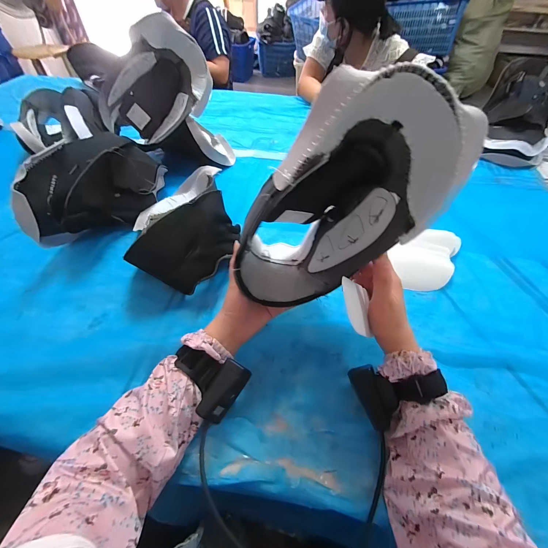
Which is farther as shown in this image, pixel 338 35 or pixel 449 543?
pixel 338 35

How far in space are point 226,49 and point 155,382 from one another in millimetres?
1579

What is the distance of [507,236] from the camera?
556 mm

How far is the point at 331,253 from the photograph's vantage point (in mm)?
354

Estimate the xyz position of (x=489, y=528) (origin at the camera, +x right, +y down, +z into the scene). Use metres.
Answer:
(0.184, 0.218, 0.229)

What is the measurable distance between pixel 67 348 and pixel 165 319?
0.140 meters

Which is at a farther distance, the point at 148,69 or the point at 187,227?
the point at 148,69

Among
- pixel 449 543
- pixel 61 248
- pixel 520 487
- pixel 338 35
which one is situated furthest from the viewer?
pixel 338 35

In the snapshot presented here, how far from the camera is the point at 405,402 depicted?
0.304 metres

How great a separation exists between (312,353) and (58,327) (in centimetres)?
39.5

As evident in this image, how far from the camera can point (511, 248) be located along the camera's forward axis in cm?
53.4

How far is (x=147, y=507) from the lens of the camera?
283 mm

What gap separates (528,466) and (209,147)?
2.556 ft

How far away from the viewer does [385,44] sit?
898 mm

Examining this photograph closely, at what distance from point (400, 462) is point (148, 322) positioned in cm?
38.5

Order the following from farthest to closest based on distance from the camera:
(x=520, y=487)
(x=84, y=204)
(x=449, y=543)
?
(x=84, y=204), (x=520, y=487), (x=449, y=543)

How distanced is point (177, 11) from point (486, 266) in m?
1.708

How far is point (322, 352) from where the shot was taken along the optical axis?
399 mm

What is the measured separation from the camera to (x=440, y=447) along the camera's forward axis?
267mm

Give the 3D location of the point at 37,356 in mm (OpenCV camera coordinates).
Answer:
(-336, 116, 380)

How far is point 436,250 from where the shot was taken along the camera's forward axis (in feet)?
1.611

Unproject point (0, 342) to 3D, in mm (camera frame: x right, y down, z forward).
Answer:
(-411, 103, 404)

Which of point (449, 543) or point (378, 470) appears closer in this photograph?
point (449, 543)
